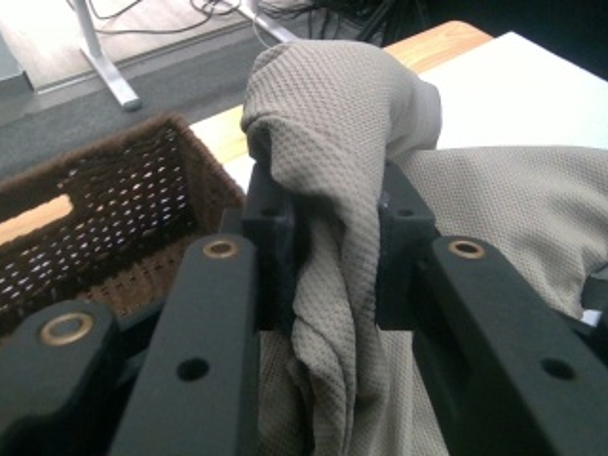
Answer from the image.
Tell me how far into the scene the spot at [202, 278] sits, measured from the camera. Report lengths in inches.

2.7 in from the camera.

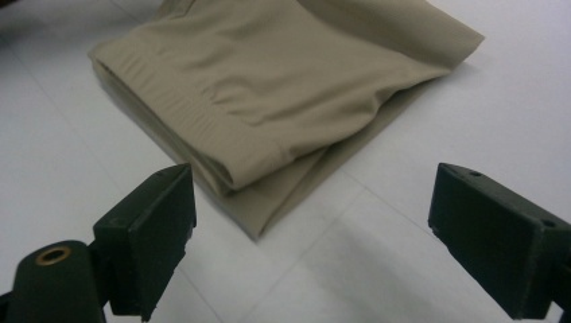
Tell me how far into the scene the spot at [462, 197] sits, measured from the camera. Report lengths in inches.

3.2 in from the camera.

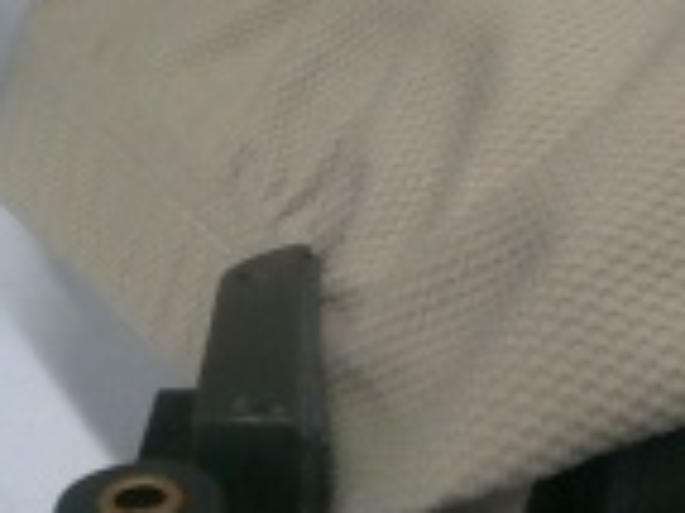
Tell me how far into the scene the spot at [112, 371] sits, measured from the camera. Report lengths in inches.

8.1 in from the camera.

